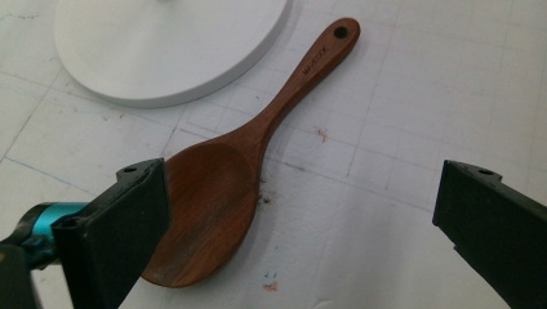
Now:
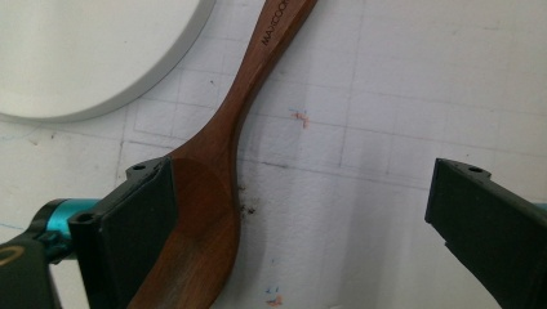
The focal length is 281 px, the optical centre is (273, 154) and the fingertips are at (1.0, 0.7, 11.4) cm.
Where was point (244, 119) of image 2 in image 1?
[278, 124]
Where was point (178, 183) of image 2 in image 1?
[212, 165]
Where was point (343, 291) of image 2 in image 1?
[335, 287]
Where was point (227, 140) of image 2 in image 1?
[262, 136]
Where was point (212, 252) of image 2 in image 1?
[227, 226]
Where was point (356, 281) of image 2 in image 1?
[348, 279]
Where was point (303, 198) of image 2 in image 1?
[313, 198]
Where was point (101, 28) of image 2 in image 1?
[185, 47]
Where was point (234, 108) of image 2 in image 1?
[272, 114]
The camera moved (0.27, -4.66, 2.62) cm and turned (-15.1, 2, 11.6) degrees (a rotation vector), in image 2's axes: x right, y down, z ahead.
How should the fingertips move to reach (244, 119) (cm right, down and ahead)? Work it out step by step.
Same point in image 1: (278, 124)
Lens distortion: small
Without the rotation = (278, 124) rotated by (15.1, -2, -11.6) degrees = (254, 46)
Parallax in y = 46 - 119 = -73 px
Pixels from centre = 46 - 154 = -108 px
Depth = (focal length * move down - pixels from centre * move ahead) / parallax = (281 * (-4.66) - (-108) * 2.62) / (-73) = (-1309.46 - (-282.96)) / (-73) = -1026.5 / (-73) = 14.1 cm
Right of the camera = (x - centre x) * depth / focal length = (244 - 273) * 14.1 / 281 = -1.5 cm
Down from the camera = (y - centre y) * depth / focal length = (119 - 154) * 14.1 / 281 = -1.8 cm
Offset = (right, down, depth) - fingertips = (-1.5, -1.8, 14.1) - (1.0, 0.7, 11.4) = (-2.5, -2.5, 2.7) cm
Between the fingers? no
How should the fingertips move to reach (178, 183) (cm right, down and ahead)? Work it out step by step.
Same point in image 1: (212, 165)
Lens distortion: small
Without the rotation = (212, 165) rotated by (15.1, -2, -11.6) degrees = (196, 104)
Parallax in y = 104 - 183 = -79 px
Pixels from centre = 104 - 154 = -50 px
Depth = (focal length * move down - pixels from centre * move ahead) / parallax = (281 * (-4.66) - (-50) * 2.62) / (-79) = (-1309.46 - (-131)) / (-79) = -1178.46 / (-79) = 14.9 cm
Right of the camera = (x - centre x) * depth / focal length = (178 - 273) * 14.9 / 281 = -5.0 cm
Down from the camera = (y - centre y) * depth / focal length = (183 - 154) * 14.9 / 281 = 1.5 cm
Offset = (right, down, depth) - fingertips = (-5.0, 1.5, 14.9) - (1.0, 0.7, 11.4) = (-6.0, 0.8, 3.5) cm
Between the fingers? no
